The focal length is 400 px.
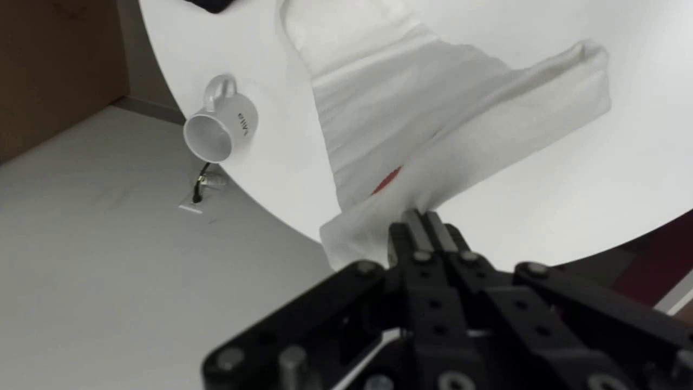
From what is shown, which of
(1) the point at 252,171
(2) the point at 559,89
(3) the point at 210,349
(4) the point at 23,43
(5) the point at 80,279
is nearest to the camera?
(2) the point at 559,89

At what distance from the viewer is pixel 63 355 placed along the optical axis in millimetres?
772

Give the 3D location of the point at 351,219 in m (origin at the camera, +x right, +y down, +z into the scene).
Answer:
(0.002, 0.011, 0.179)

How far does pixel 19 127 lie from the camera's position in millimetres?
1174

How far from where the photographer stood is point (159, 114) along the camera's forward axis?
1.56 m

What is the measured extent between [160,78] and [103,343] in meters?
1.12

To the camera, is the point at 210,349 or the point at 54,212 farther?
the point at 54,212

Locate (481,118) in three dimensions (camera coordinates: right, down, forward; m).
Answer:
(0.054, -0.031, 0.159)

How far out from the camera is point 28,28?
1.11m

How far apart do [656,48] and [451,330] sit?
1.871 feet

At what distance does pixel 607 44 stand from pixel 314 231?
1.820 ft

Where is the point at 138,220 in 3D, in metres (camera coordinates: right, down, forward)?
(-0.565, 0.069, 1.086)

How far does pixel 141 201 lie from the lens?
114.6 cm

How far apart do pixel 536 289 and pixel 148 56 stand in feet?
5.75

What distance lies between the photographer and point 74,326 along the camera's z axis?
2.687 ft

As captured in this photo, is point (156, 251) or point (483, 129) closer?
point (483, 129)

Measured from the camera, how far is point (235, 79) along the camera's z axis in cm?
64.8

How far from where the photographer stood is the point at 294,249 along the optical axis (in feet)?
3.59

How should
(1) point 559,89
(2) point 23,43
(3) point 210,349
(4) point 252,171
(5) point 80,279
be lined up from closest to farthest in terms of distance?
(1) point 559,89 < (4) point 252,171 < (3) point 210,349 < (5) point 80,279 < (2) point 23,43

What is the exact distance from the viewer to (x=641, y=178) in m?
0.58

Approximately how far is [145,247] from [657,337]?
1095 mm

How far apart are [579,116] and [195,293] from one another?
0.93m

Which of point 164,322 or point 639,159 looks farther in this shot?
point 164,322
